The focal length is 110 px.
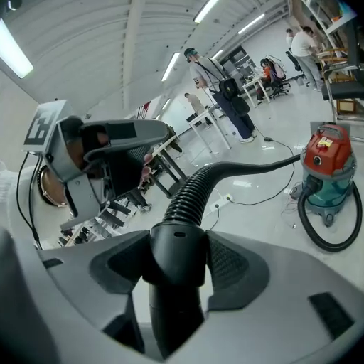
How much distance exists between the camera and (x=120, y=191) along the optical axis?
138 millimetres

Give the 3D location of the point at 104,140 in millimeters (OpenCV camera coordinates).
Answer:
(-82, -43, 93)

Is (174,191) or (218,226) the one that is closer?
(218,226)

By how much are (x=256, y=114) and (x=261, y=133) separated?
4.656 feet

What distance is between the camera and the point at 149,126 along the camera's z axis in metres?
0.12

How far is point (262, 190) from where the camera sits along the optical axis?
2.775 feet

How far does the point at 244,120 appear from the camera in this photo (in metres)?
1.40

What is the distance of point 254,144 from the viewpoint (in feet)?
4.64

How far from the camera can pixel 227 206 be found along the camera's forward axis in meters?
0.97

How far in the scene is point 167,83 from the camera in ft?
12.60

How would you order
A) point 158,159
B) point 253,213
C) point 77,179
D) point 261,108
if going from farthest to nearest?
point 261,108 > point 158,159 > point 253,213 > point 77,179

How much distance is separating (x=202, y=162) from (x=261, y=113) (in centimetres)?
205.5

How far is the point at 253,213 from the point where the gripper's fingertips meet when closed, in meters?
0.89

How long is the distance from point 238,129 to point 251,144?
0.31m

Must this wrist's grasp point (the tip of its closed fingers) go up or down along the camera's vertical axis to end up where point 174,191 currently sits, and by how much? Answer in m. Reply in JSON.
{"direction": "down", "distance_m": 0.114}

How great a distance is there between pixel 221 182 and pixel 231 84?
1364mm

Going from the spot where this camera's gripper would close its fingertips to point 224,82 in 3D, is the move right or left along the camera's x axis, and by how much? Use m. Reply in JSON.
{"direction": "right", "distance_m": 0.598}

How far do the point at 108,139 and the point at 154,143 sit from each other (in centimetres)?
5.6

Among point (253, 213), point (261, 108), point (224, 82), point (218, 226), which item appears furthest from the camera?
point (261, 108)

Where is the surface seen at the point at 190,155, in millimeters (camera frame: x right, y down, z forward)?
(246, -788, 3122)

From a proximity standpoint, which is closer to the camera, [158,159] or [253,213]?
[253,213]

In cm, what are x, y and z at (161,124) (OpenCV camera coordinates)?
(-2.5, -7.3, 12.5)

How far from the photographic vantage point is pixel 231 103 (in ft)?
4.04

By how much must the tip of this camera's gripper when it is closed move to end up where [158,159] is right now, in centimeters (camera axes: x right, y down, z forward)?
(-38.8, -44.1, 171.3)

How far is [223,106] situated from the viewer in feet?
4.42

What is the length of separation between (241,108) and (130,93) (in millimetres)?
3689
